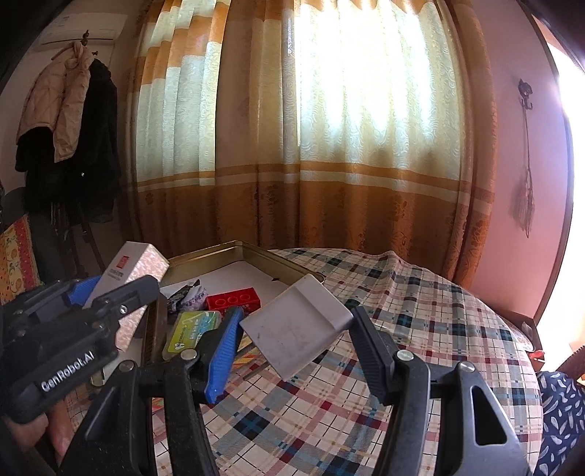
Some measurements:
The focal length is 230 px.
Query: Guess how far the tray at (234,253) is from the lens. [centimeters]
Result: 38.8 centimetres.
Query: distance camera the green tin at (190,333)
[centimeters]
Result: 19.1 centimetres.
Query: Work out whether pixel (153,96) or the checked tablecloth at (402,330) is the more distant one.
Result: Pixel (153,96).
Query: Identify whichever of pixel (335,89) and the crumpled wrapper at (190,293) lies farther from the camera.
Result: Pixel (335,89).
